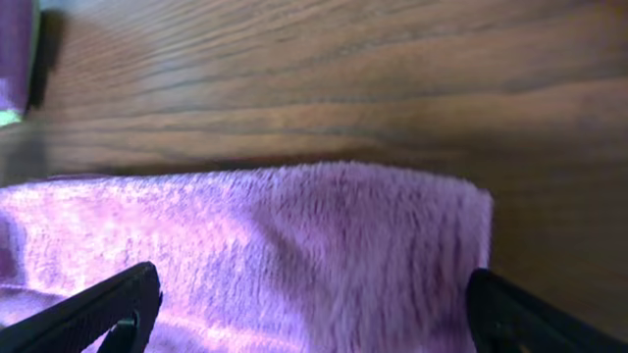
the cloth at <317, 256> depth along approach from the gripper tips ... 2cm.
